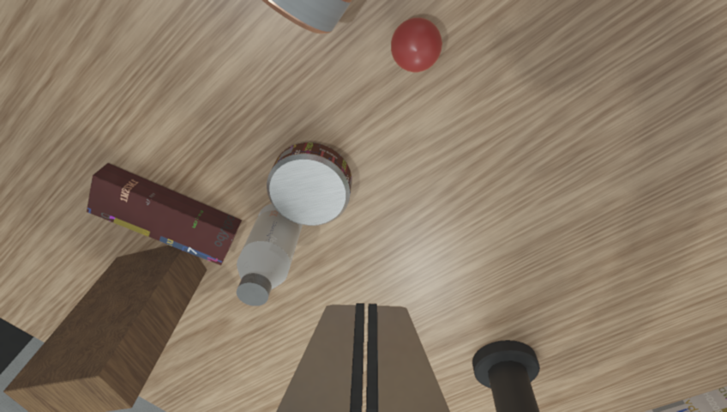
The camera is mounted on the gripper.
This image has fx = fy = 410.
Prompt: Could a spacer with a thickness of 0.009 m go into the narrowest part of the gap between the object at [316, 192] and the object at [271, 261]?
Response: no

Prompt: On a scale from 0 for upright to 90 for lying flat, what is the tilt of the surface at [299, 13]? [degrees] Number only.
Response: 65

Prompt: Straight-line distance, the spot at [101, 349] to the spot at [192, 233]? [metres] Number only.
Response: 0.139

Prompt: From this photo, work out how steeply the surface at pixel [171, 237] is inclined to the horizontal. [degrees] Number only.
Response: 0

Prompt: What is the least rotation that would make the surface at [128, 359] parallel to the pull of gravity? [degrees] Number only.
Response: 0

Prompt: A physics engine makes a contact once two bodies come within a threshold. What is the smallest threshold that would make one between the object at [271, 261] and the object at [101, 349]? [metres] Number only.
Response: 0.096

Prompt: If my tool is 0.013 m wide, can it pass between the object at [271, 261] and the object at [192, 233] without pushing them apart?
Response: yes

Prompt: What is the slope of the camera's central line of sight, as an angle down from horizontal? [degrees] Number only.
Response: 57

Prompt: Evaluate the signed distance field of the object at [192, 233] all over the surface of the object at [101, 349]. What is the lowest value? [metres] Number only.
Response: 0.011

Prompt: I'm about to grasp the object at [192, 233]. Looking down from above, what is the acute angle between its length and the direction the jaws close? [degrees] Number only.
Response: 27

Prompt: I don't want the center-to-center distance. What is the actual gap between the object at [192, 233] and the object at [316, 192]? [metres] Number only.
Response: 0.063

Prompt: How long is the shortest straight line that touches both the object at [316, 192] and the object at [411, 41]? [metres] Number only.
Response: 0.108

